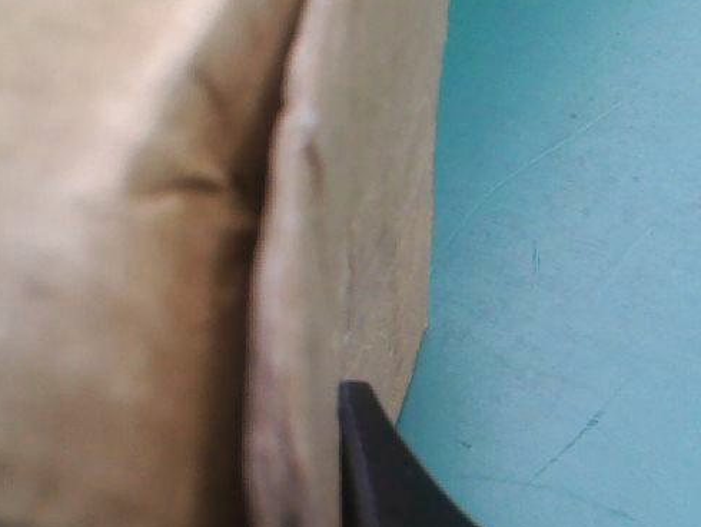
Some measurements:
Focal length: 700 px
Question: Which is nearer to us in this shot, the point at (439, 479) or the point at (355, 476)?
A. the point at (439, 479)
B. the point at (355, 476)
Answer: B

Question: What's the camera's distance to the point at (398, 519)?
A. 5.3 centimeters
B. 3.4 centimeters
C. 8.0 centimeters
D. 2.3 centimeters
Answer: C

Question: Work out how far the point at (409, 407) is from the point at (683, 238).
A. 9.9 centimeters
B. 62.3 centimeters
C. 33.7 centimeters
D. 18.3 centimeters
Answer: A

Question: Okay, how far behind the point at (558, 486) does the point at (481, 62) sit?
A. 11.6 centimeters
B. 5.5 centimeters
C. 8.0 centimeters
D. 3.8 centimeters
Answer: B

Question: What's the z-distance of the point at (409, 407) from the camera?
A. 44.1 centimeters
B. 21.9 centimeters
C. 31.1 centimeters
Answer: B

Question: quick q: the point at (683, 238) under 12 centimeters from the cam?
A. No
B. Yes
Answer: A

Question: What's the as-the-crow-flies distance from the point at (355, 476) to the point at (439, 479)?
A. 35.0 centimeters
B. 21.2 centimeters
C. 12.8 centimeters
Answer: C

